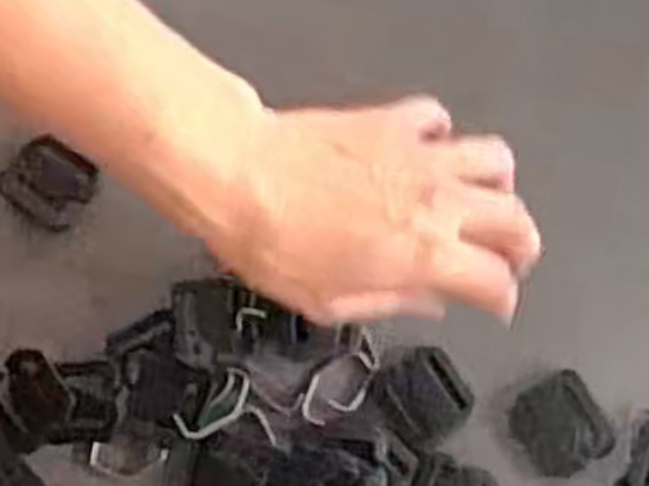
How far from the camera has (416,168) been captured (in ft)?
1.335

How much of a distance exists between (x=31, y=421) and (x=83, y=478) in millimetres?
33

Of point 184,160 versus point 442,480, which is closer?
point 184,160

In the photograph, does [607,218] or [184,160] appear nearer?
[184,160]

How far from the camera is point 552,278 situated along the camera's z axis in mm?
518

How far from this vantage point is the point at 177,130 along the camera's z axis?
13.80 inches

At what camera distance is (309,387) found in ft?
1.648

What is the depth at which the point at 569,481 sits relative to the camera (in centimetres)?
49.4

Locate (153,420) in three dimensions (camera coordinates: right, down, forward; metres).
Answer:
(-0.073, 0.075, 0.499)

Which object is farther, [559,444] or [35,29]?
[559,444]

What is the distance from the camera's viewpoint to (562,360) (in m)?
0.507

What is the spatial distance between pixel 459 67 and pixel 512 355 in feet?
0.464

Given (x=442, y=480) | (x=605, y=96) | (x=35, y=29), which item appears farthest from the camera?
(x=605, y=96)

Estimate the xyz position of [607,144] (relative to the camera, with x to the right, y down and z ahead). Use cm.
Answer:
(12.6, -4.4, 53.7)

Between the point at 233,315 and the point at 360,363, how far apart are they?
58 millimetres

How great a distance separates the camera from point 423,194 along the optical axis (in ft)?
1.311

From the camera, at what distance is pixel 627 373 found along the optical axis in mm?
506

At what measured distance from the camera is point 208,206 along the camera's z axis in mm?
363

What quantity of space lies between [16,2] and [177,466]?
0.239 meters

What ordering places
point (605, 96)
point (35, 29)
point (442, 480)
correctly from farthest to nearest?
point (605, 96)
point (442, 480)
point (35, 29)

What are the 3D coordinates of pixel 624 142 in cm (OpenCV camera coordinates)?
(13.3, -4.4, 53.6)

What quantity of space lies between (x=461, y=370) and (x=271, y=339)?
8.2 cm

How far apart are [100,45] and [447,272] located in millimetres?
143
